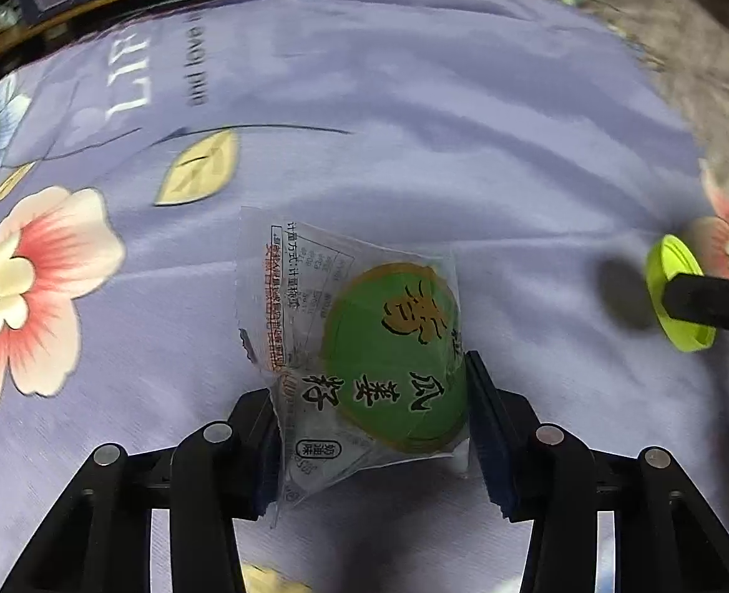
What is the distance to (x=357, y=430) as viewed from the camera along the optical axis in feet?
0.303

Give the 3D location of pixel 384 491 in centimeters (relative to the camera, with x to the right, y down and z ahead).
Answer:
(0.7, 7.9, 14.2)

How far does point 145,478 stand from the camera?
6.8 cm

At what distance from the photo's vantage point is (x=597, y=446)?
0.156m

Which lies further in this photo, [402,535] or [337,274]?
[402,535]

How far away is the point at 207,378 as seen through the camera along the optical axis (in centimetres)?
15.4

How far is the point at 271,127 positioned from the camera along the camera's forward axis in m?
0.189

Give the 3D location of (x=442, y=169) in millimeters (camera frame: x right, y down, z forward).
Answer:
(45, -73, 210)

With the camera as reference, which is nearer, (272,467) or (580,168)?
(272,467)

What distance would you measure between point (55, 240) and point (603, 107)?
0.393 metres

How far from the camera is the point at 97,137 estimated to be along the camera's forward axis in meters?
0.208

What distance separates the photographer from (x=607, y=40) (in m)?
0.260

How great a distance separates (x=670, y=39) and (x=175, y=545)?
82.1 cm

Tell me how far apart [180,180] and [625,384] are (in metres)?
0.259

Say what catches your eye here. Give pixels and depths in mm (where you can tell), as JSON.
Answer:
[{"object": "lid", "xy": [660, 279], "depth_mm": 126}, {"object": "purple flowered bedsheet", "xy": [392, 111], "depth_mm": 223}, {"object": "grey flowered quilt", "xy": [704, 17]}, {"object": "green round label", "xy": [386, 355], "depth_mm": 95}]

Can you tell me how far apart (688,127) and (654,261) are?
0.257 meters

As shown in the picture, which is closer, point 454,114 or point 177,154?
point 177,154

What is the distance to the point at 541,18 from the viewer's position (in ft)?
0.864
